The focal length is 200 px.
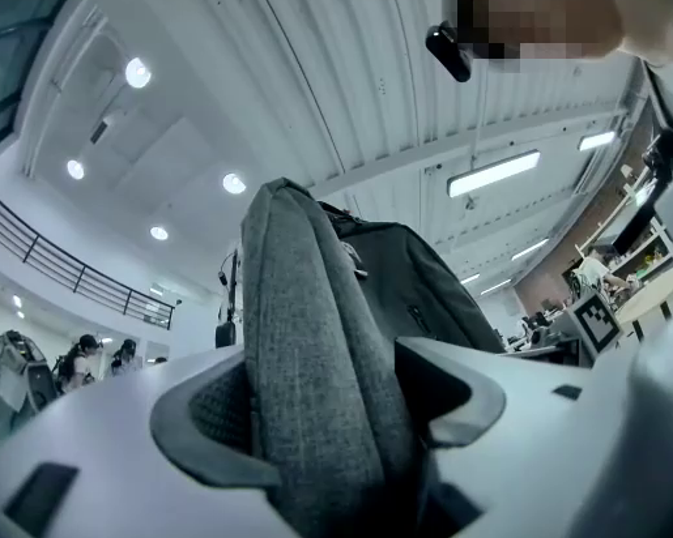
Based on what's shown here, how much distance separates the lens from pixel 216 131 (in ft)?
3.147

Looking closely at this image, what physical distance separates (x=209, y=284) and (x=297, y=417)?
2.942 meters

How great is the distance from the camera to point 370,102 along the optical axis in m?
1.019

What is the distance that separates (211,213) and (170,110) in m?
0.904

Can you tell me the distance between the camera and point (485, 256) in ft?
9.444

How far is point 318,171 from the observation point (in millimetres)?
1411

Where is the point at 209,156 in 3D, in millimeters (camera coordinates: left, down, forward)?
(881, -768, 1089)

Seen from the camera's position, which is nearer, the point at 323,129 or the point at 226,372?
the point at 226,372

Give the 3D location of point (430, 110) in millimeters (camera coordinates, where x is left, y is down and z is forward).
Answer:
(-695, -1139, 1091)

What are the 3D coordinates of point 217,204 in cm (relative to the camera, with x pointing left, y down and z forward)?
(100.4, -53.1, 145.1)

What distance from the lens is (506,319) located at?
2.913 m

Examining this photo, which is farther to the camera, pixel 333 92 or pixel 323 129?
pixel 323 129

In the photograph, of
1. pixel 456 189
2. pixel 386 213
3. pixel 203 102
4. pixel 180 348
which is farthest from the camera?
pixel 180 348

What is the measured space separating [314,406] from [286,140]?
4.761ft

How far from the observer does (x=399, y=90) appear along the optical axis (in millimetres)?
963

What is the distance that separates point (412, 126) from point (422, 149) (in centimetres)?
20.1

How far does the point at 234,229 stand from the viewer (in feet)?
5.677

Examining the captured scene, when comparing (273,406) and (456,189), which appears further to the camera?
(456,189)

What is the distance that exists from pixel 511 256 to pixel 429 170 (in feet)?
9.486

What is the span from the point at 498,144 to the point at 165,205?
113.92 inches

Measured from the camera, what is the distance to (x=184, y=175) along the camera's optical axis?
3.776 feet

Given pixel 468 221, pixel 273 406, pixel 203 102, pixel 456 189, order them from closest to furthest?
pixel 273 406, pixel 203 102, pixel 456 189, pixel 468 221

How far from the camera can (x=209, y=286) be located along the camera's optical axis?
2.511 m
